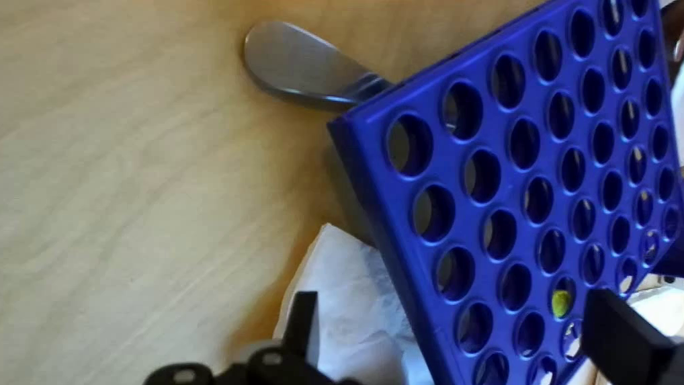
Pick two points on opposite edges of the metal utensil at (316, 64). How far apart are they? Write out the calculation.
True span ≈ 2.7 cm
Endpoints: (298, 101), (328, 42)
Span in pixels = √((328 - 298)² + (101 - 42)²) = 66 px
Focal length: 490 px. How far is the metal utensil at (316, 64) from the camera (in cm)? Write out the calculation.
Depth = focal length × true span / span in pixels = 490 × 2.7 / 66 = 20.0 cm
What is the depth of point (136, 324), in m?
0.184
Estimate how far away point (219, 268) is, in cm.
19.8
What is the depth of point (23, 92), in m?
0.146
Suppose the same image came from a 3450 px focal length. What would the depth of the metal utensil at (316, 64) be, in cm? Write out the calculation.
Depth = focal length × true span / span in pixels = 3450 × 2.7 / 66 = 141.1 cm
